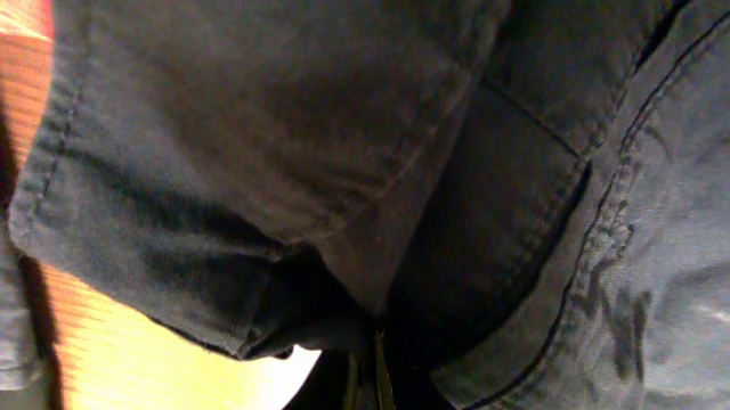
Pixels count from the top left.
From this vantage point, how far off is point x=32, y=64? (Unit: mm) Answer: I'd estimate 96 millimeters.
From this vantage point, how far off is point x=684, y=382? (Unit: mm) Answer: I'd estimate 128 millimeters.
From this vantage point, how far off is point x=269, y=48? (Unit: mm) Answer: I'd estimate 83 millimeters.
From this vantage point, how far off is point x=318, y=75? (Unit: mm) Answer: I'd estimate 85 millimeters.
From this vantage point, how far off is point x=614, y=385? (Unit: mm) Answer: I'd estimate 132 millimeters.
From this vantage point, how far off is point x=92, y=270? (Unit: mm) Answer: I'd estimate 89 millimeters.
